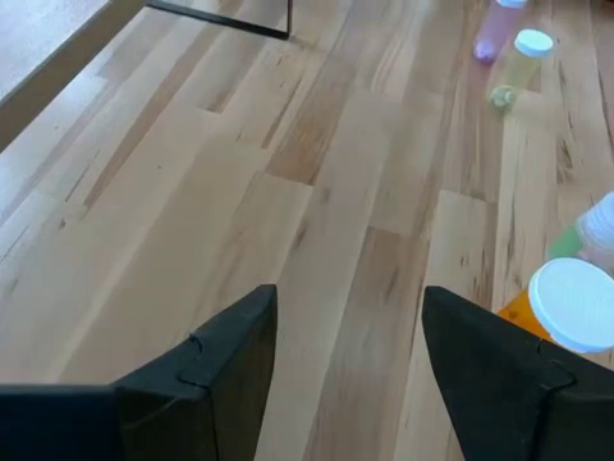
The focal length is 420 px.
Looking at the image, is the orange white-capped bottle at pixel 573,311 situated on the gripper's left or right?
Right.
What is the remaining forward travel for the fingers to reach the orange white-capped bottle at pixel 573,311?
6.8cm.
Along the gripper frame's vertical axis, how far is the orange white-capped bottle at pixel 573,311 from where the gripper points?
Down: 4.2cm.
